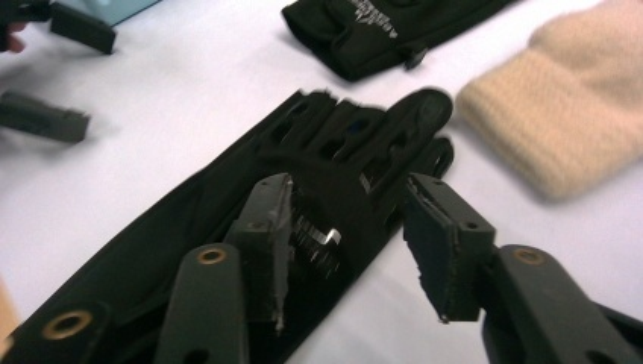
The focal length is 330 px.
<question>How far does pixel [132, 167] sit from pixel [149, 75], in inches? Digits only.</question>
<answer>3</answer>
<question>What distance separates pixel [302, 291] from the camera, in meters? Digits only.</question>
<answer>0.13</answer>
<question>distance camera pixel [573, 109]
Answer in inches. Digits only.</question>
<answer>6</answer>
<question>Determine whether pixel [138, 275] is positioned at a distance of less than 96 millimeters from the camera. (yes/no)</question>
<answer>no</answer>
